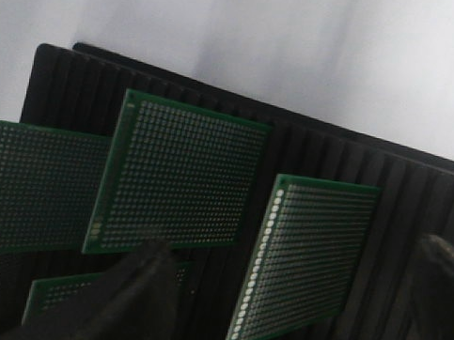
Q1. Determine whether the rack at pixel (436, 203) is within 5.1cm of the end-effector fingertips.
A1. no

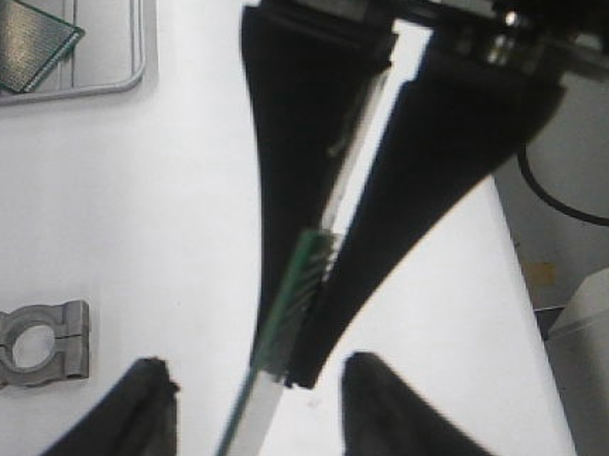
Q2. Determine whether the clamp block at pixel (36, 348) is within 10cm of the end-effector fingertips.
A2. no

